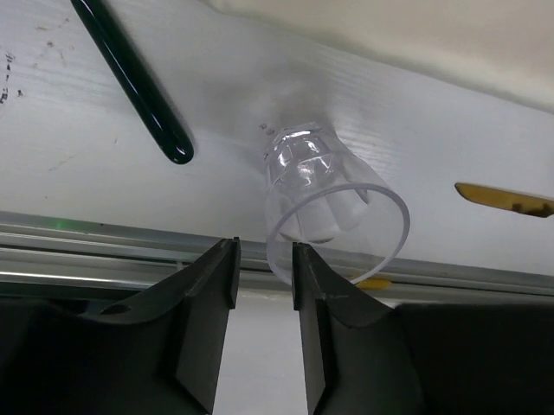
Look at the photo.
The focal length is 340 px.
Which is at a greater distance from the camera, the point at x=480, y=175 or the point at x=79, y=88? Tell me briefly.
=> I think the point at x=480, y=175.
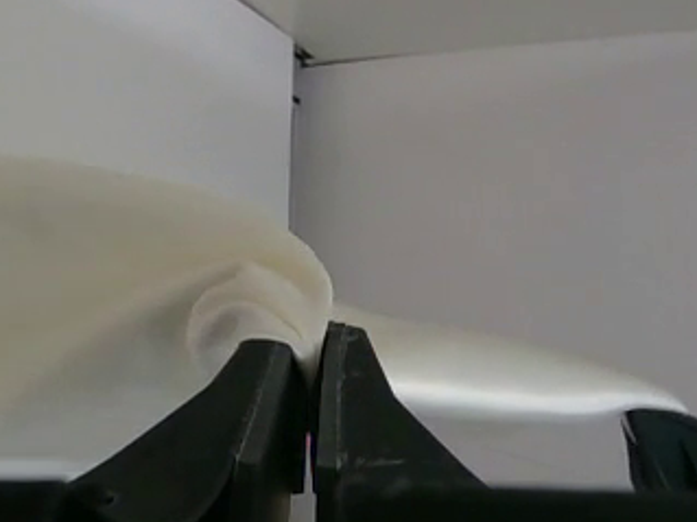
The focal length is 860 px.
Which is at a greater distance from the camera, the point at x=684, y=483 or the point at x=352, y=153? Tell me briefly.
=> I think the point at x=352, y=153.
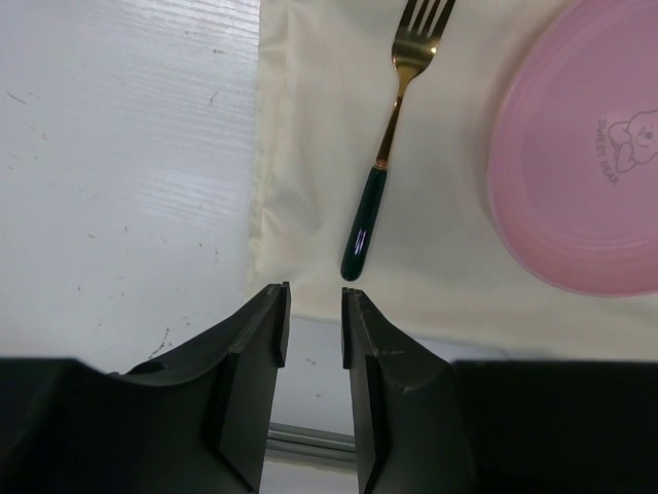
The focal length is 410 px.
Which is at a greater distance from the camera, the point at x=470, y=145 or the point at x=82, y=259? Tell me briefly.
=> I think the point at x=82, y=259.
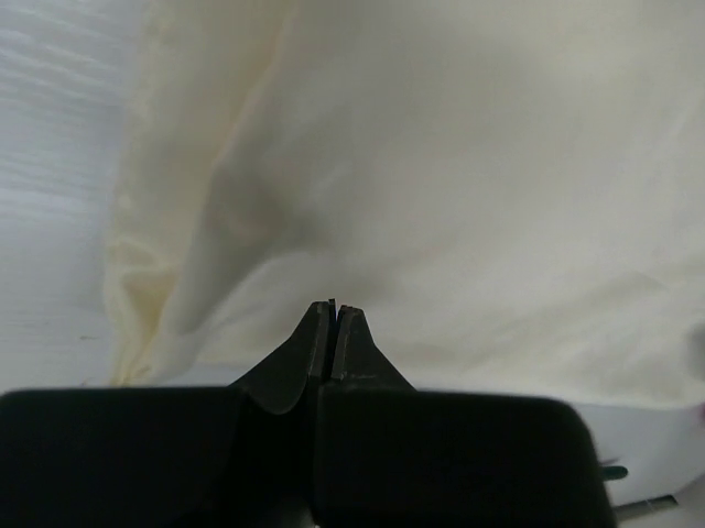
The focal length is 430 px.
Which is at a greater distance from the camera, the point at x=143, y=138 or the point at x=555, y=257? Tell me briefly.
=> I think the point at x=555, y=257.
